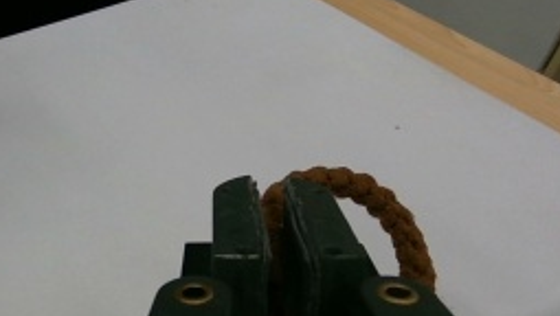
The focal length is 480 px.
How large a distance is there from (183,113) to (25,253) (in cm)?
14.3

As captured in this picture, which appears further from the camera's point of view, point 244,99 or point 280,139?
point 244,99

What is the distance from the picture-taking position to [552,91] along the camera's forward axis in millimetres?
428

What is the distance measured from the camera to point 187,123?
1.075ft

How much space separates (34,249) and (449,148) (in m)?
0.27

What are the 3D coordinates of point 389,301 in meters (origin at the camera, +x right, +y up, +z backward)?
(0.015, -0.020, -0.068)

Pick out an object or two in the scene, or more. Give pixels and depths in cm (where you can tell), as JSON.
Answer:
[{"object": "brown braided ring", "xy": [383, 211]}, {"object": "white tabletop", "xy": [36, 143], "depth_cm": 30.0}]

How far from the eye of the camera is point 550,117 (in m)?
0.40

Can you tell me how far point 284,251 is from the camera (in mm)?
92

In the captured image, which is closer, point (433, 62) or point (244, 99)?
point (244, 99)

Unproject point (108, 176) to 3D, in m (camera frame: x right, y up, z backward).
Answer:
(-0.106, -0.011, -0.285)

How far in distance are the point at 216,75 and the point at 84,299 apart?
204 millimetres

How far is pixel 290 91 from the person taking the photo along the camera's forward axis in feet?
1.19

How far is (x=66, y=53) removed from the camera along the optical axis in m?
0.38

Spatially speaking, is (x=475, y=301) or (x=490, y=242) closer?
(x=475, y=301)

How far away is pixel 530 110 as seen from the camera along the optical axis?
15.89 inches

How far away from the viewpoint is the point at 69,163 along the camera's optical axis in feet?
0.95

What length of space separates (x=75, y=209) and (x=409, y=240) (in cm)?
21.8
